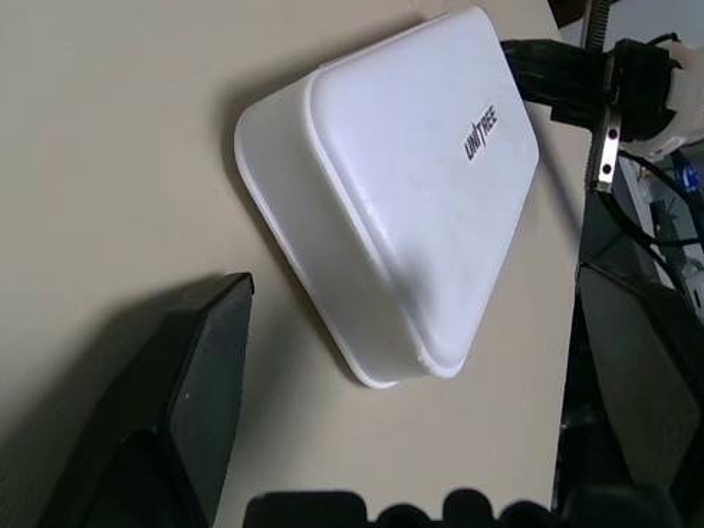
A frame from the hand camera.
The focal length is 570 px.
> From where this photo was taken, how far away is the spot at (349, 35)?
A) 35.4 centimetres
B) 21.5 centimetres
B
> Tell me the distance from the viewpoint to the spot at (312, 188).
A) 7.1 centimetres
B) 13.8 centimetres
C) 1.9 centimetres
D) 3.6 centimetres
B
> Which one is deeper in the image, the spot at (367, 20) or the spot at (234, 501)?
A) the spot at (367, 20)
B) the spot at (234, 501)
A
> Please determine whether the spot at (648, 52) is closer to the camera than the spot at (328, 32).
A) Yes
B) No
B
